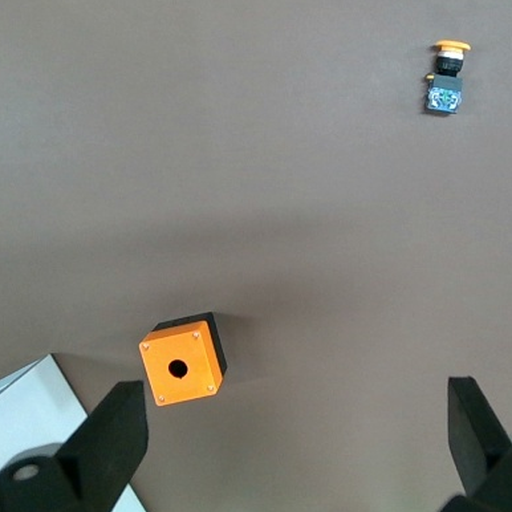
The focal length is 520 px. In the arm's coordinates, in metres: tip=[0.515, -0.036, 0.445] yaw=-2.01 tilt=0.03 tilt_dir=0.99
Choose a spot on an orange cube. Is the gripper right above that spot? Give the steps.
Orange cube: at (182, 360)
Going straight down, the gripper lands at: (330, 209)
Offset right in the image: about -0.165 m
Offset up in the image: about -0.158 m
Image right, in the arm's axes = (cos(yaw), sin(yaw)) = (cos(-2.01), sin(-2.01)) = (-0.425, -0.905)
Image up, in the arm's axes = (-sin(yaw), cos(yaw)) = (0.905, -0.425)
Move = offset right * image right + offset up * image up = -0.165 * (-0.425, -0.905) + (-0.158) * (0.905, -0.425) = (-0.073, 0.216) m
Goal = tip + move = (0.515, -0.036) + (-0.073, 0.216) = (0.442, 0.180) m
Length of the move = sqrt((-0.073)^2 + 0.216^2) = 0.228 m
Lined up (within 0.02 m)? 0.228 >= 0.02, so no
